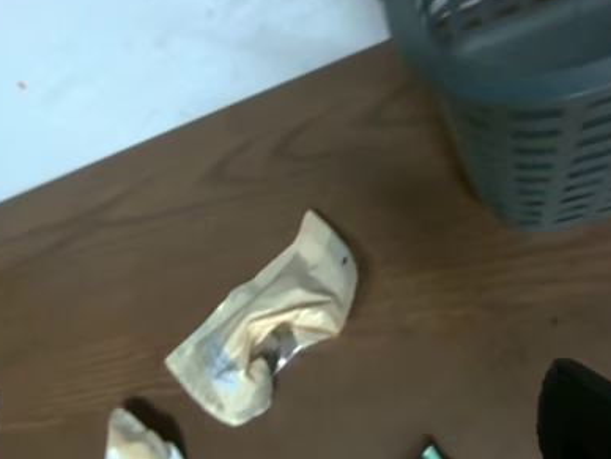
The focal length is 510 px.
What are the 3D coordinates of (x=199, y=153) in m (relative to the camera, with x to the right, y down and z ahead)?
(-0.140, -0.099, 0.658)

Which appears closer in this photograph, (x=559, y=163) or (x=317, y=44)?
(x=559, y=163)

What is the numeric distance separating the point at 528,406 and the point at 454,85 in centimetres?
29.6

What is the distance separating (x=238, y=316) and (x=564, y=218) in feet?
0.968

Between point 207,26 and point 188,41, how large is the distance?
3.0 centimetres

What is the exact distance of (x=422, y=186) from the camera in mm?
546

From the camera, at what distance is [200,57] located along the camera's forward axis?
0.595m

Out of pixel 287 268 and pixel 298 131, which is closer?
pixel 287 268

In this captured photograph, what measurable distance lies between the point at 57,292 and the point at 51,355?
0.271 feet

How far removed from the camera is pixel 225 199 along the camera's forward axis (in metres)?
0.615

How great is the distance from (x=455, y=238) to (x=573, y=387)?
0.434 meters

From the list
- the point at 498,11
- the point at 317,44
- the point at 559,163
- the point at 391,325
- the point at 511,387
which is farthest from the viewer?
the point at 317,44

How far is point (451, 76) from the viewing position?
261mm

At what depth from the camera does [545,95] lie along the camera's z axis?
0.240 meters

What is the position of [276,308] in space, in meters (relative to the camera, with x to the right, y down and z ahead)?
(-0.029, 0.073, 0.479)

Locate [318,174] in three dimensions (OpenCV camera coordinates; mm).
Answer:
(13, -63, 590)

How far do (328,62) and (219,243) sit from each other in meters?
0.268

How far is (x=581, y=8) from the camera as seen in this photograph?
0.532 metres

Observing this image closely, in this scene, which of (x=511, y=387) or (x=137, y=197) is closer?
(x=511, y=387)

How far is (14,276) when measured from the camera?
2.202 feet

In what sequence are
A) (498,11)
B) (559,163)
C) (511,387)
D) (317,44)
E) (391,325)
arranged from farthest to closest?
(317,44)
(498,11)
(391,325)
(511,387)
(559,163)

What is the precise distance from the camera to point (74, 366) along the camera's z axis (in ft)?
1.911

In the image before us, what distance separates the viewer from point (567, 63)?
1.721ft
